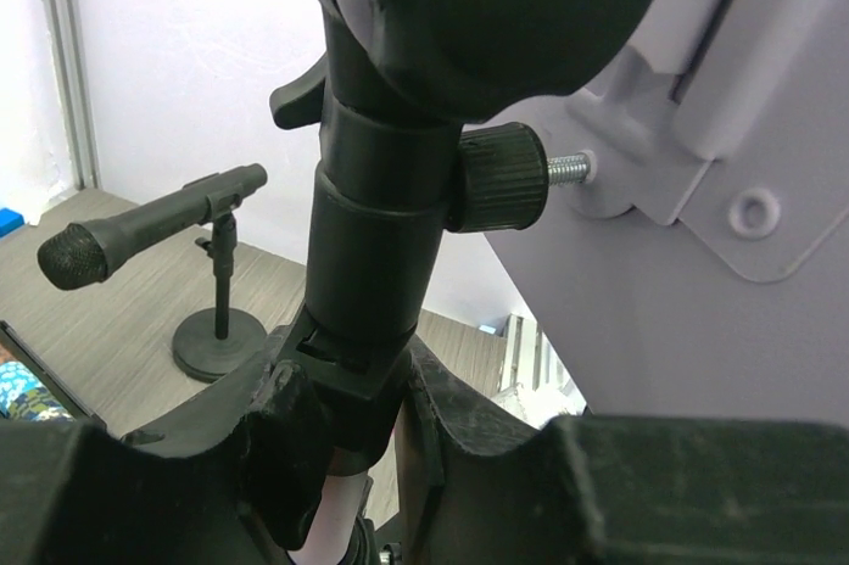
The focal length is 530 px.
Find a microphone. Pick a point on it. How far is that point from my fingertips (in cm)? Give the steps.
Where the fingertips would meet: at (339, 339), depth ≈ 14.9 cm
Microphone: at (83, 255), depth ≈ 37.8 cm
Ahead = object depth - fingertip depth = 37.8 - 14.9 = 22.9 cm
Right of the fingertips ≈ -19.0 cm
Down from the fingertips ≈ -3.2 cm
Distance = √(ahead² + right² + down²) = √(22.9² + (-19.0)² + (-3.2)²) = 29.9 cm
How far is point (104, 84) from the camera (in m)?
0.78
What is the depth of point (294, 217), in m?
0.79
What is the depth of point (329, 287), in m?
0.10
